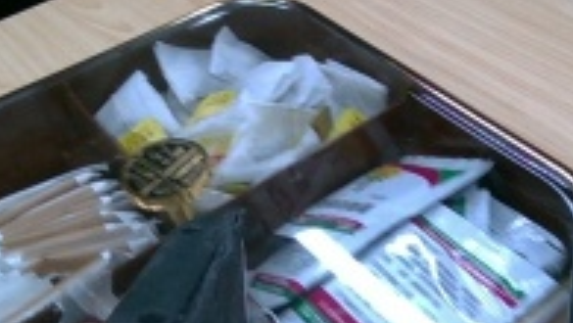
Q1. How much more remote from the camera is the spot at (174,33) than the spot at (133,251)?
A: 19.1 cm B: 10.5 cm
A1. B

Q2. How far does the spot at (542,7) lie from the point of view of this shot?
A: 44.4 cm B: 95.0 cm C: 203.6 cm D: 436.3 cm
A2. A

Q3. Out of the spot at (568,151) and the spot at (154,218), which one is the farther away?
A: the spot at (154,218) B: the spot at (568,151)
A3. B

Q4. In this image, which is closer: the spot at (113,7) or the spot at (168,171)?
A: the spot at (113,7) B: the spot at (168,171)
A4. B

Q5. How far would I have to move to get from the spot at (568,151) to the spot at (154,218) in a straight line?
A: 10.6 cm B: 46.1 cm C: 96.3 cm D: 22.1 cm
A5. D

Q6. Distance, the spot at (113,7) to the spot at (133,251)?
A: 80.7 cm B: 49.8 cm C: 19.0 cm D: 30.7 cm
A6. D

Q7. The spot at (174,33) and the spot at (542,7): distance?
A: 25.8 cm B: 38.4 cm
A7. A

